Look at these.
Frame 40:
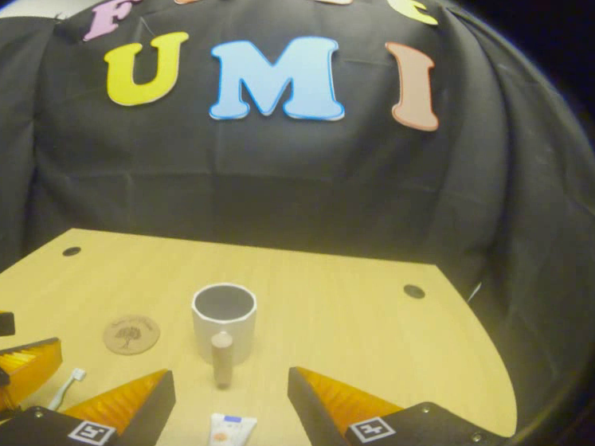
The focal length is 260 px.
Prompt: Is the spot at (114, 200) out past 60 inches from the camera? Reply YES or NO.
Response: NO

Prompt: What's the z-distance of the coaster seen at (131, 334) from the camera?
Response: approx. 10.7 inches

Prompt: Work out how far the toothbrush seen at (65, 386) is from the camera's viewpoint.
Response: approx. 5.7 inches

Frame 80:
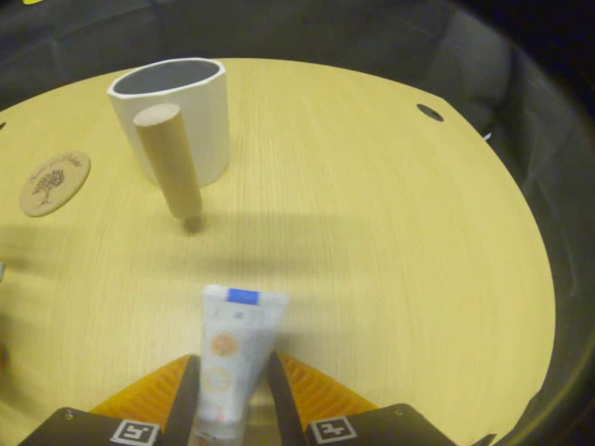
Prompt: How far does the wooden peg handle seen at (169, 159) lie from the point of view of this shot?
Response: approx. 4.2 inches

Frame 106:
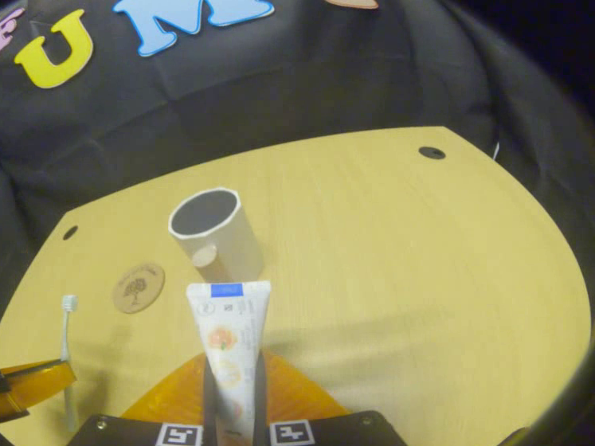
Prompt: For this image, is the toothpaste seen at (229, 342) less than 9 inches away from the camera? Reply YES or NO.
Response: YES

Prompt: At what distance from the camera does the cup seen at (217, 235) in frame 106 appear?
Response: approx. 8.3 inches

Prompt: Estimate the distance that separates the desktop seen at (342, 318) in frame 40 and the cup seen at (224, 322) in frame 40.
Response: approx. 8.8 inches

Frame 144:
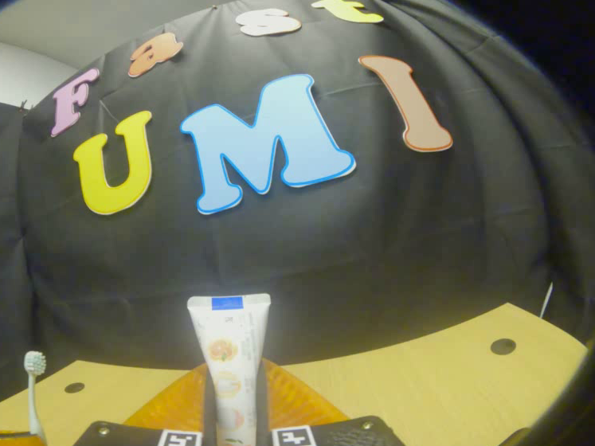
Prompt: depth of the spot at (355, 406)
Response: approx. 10.0 inches

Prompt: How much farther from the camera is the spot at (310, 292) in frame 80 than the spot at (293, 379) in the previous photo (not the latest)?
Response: 2.2 inches

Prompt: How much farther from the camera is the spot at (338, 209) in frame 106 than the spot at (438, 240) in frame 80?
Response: 5.3 inches

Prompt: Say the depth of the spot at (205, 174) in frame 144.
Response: approx. 22.1 inches

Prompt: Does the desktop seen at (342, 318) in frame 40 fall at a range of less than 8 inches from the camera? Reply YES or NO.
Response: NO

